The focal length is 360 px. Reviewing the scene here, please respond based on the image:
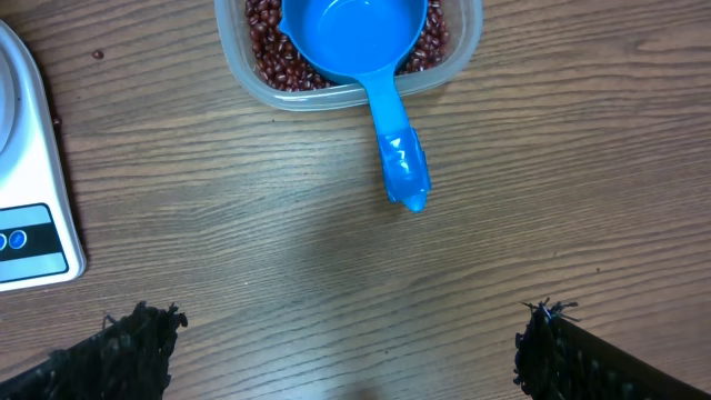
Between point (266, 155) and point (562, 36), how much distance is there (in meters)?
0.264

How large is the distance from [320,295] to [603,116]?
0.931ft

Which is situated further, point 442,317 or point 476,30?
point 442,317

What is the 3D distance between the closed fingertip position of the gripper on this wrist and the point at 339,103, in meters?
0.163

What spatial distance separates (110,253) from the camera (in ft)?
0.940

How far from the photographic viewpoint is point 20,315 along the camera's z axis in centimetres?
28.6

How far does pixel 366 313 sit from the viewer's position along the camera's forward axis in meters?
0.304

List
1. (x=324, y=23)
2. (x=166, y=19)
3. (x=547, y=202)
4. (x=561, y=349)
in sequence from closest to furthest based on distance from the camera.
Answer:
(x=561, y=349)
(x=324, y=23)
(x=166, y=19)
(x=547, y=202)

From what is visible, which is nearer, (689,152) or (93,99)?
(93,99)

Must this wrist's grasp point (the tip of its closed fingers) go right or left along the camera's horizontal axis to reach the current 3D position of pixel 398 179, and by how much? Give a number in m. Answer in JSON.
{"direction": "right", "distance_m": 0.027}

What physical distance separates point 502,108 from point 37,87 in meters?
0.355

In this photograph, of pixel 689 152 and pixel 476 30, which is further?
pixel 689 152

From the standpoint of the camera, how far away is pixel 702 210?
0.316 metres

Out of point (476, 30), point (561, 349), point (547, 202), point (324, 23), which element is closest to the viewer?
point (561, 349)

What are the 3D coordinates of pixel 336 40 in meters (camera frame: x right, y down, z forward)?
(-0.012, -0.112, 0.254)

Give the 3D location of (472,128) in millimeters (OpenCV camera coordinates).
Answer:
(99, -58, 297)

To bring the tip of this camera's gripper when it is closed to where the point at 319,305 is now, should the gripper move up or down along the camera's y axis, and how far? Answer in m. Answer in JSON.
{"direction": "down", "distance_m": 0.054}

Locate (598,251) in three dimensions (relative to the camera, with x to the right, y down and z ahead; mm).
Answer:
(215, 47, 313)

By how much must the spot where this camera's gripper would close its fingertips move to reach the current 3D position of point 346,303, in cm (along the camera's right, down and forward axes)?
(-0.5, 5.4, 20.8)

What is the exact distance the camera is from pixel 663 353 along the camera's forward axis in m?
0.325

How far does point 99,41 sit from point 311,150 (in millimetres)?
182

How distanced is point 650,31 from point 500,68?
13.4 cm

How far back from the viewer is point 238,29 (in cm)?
22.0

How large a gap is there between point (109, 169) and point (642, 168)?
444 mm

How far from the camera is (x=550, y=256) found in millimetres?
311

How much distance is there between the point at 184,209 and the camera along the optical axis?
0.288 meters

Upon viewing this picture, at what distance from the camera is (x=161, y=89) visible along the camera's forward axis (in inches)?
11.03
